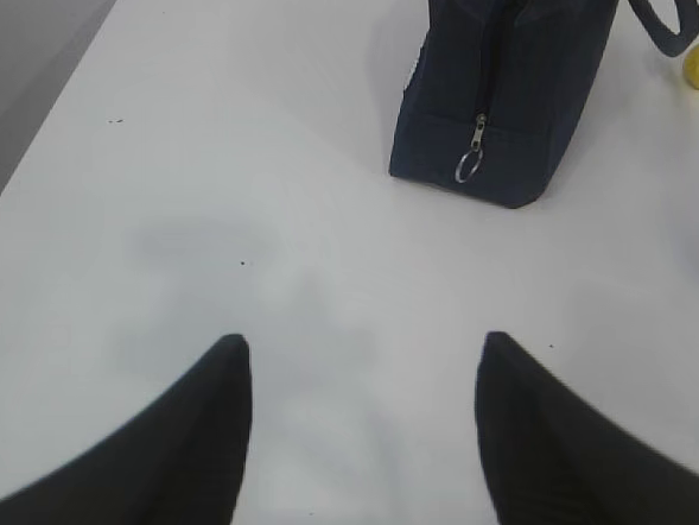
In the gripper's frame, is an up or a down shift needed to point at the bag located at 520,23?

In the gripper's frame, pointing straight at the bag located at 520,23 requires the gripper to move up.

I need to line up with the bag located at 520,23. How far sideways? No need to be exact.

Seen from the wrist camera, the bag located at 520,23 is offset from the fingertips by 8cm right.

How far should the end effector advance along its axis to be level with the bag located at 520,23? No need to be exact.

Along the tool axis, the bag located at 520,23 sits beyond the tool tip by 23cm.

